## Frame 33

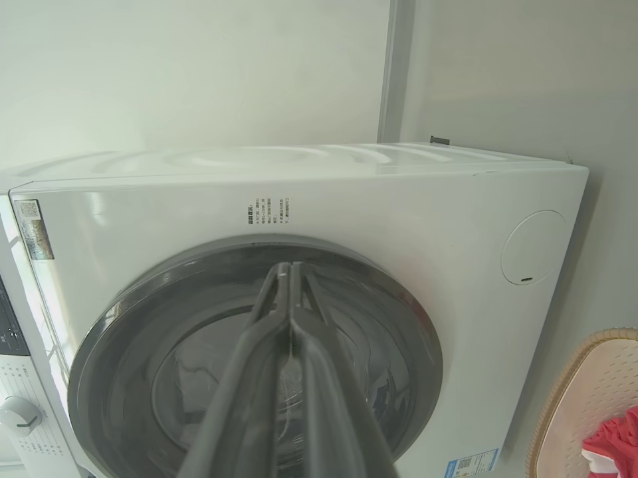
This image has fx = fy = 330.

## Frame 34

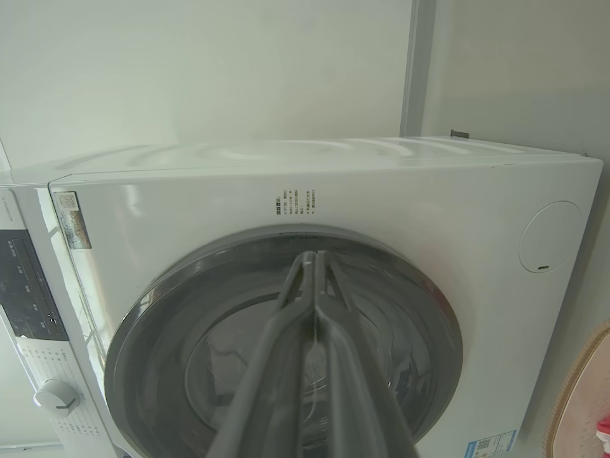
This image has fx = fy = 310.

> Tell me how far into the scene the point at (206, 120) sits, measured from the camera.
It's about 94.1 cm away.
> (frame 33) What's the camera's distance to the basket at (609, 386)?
Somewhere near 35.6 cm.
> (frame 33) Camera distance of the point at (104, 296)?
Looks like 37.5 cm.
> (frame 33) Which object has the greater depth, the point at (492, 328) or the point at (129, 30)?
The point at (129, 30) is the more distant one.
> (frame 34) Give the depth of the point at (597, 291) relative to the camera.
The point at (597, 291) sits about 43.7 cm away.
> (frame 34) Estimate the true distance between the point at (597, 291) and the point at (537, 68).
42.1 cm or so.
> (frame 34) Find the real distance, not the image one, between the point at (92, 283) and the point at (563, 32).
About 82.3 cm apart.
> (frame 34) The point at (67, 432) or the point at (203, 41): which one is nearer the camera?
The point at (67, 432) is in front.
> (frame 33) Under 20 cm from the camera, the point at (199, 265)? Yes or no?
No
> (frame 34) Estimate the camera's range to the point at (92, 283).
Somewhere near 40.4 cm.
